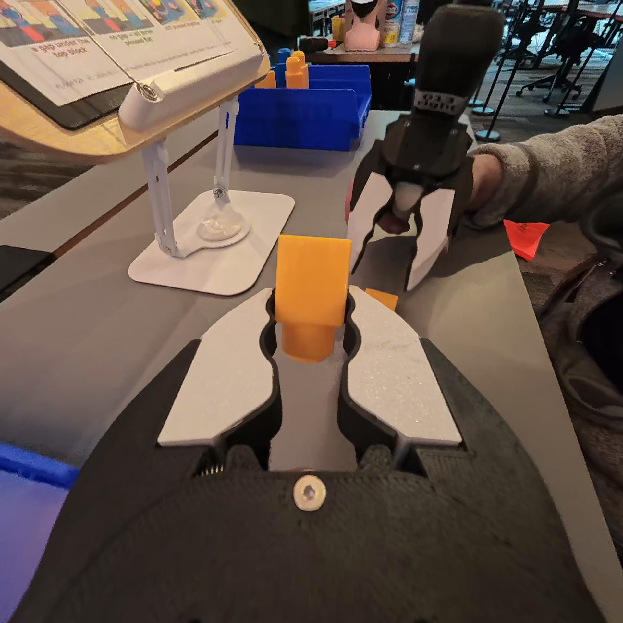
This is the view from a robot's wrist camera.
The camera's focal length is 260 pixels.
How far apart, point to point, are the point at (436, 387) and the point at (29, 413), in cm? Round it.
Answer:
I'd say 32 centimeters.
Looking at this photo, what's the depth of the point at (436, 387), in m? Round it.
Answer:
About 0.07 meters.
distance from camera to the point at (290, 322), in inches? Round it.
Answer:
It's about 5 inches away.
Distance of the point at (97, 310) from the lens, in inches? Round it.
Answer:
The camera is 11 inches from the point at (97, 310).
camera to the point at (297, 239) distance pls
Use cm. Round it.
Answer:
11 centimeters, roughly.
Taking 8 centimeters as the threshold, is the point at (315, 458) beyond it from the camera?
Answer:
yes
